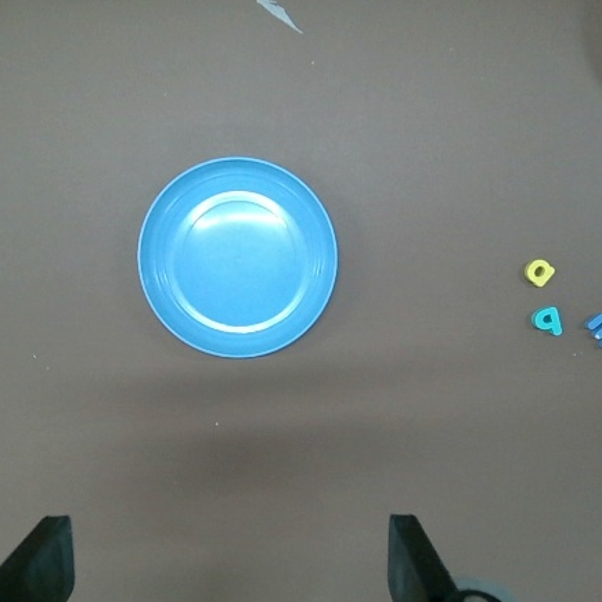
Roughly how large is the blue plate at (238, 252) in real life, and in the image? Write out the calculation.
Physical size ~ 19.9 cm
Edge pixels: (238, 158), (238, 357)
Apparent size = 357 - 158 = 199 px
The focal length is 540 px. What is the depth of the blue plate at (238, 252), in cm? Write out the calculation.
Depth = focal length * physical size / apparent size = 540 * 19.9 / 199 = 54.0 cm
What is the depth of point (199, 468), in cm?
58.6
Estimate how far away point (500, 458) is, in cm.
58.6
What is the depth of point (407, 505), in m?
0.593
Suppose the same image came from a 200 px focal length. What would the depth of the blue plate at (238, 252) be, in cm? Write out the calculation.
Depth = focal length * physical size / apparent size = 200 * 19.9 / 199 = 20.0 cm
